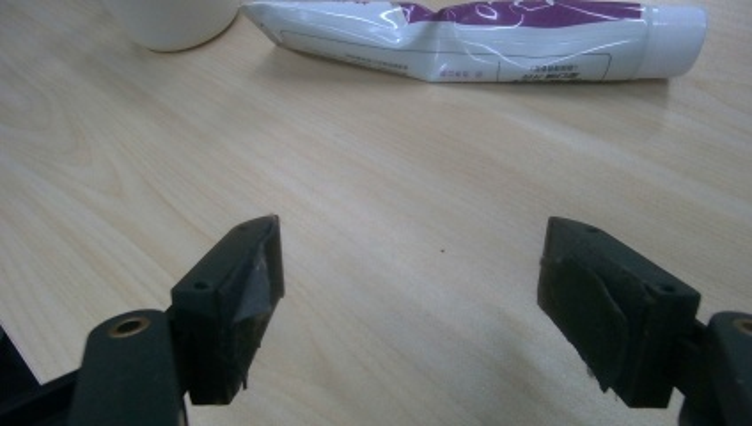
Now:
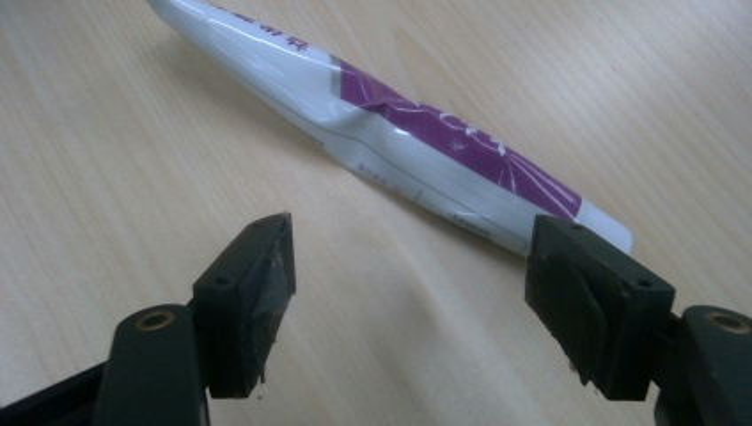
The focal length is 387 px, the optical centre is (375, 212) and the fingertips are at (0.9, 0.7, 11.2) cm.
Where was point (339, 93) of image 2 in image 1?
[405, 18]
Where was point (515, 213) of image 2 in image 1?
[584, 37]
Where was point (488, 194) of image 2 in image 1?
[553, 37]
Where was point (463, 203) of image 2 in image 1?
[538, 54]
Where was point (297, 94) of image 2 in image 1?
[371, 34]
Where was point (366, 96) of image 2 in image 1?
[426, 10]
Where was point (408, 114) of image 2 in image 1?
[462, 7]
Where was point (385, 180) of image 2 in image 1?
[467, 72]
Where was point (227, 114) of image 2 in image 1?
[324, 85]
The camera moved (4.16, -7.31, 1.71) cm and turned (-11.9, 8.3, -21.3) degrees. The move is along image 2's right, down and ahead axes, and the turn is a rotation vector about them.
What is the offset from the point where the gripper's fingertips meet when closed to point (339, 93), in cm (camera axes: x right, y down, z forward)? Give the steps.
Match in image 1: (405, 18)
Lens distortion: small
Corrected for the turn = (405, 18) rotated by (11.9, -8.3, 21.3) degrees = (443, -72)
Parallax in y = -72 - 93 = -165 px
Pixels from centre = -72 - 212 = -284 px
Depth = (focal length · move down - pixels from centre · move ahead) / parallax = (387 · (-7.31) - (-284) · 1.71) / (-165) = (-2828.97 - (-485.64)) / (-165) = -2343.33 / (-165) = 14.2 cm
Right of the camera = (x - centre x) · depth / focal length = (339 - 375) · 14.2 / 387 = -1.3 cm
Down from the camera = (y - centre y) · depth / focal length = (93 - 212) · 14.2 / 387 = -4.4 cm
From the fingertips = (right, down, depth) - fingertips = (-1.3, -4.4, 14.2) - (0.9, 0.7, 11.2) = (-2.2, -5.1, 3.0) cm
Between the fingers? no
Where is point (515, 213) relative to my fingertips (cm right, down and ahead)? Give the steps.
Match in image 1: (584, 37)
Lens distortion: small
Corrected for the turn = (584, 37) rotated by (11.9, -8.3, 21.3) degrees = (597, 34)
Parallax in y = 34 - 213 = -179 px
Pixels from centre = 34 - 212 = -178 px
Depth = (focal length · move down - pixels from centre · move ahead) / parallax = (387 · (-7.31) - (-178) · 1.71) / (-179) = (-2828.97 - (-304.38)) / (-179) = -2524.59 / (-179) = 14.1 cm
Right of the camera = (x - centre x) · depth / focal length = (515 - 375) · 14.1 / 387 = 5.1 cm
Down from the camera = (y - centre y) · depth / focal length = (213 - 212) · 14.1 / 387 = 0.0 cm
From the fingertips = (right, down, depth) - fingertips = (5.1, 0.0, 14.1) - (0.9, 0.7, 11.2) = (4.2, -0.7, 2.9) cm
Between the fingers? no
